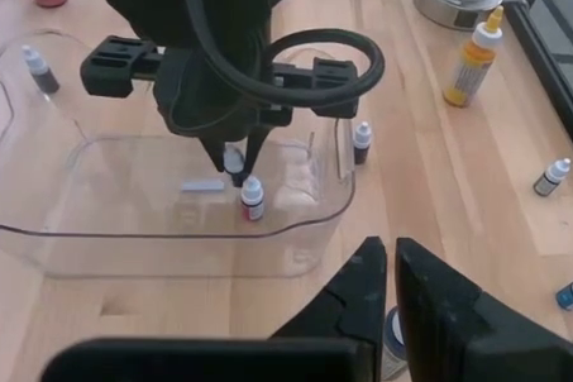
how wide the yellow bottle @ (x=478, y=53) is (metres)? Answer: Roughly 0.035 metres
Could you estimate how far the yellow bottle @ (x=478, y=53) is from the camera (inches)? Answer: Roughly 16.8 inches
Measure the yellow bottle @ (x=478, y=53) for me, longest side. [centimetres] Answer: Roughly 11.1 centimetres
